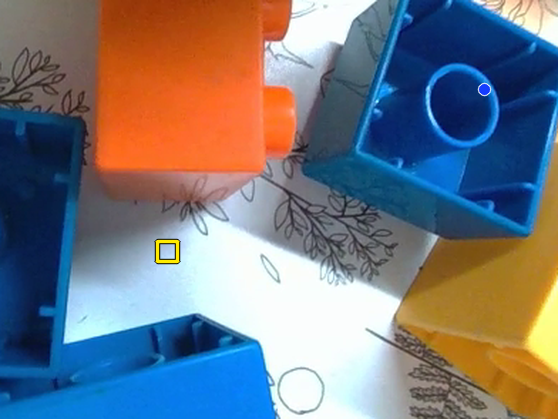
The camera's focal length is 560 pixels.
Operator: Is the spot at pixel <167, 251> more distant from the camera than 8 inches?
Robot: no
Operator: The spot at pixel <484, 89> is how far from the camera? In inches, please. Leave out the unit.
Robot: 4
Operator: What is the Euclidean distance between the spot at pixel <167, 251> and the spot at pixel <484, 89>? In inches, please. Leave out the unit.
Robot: 2
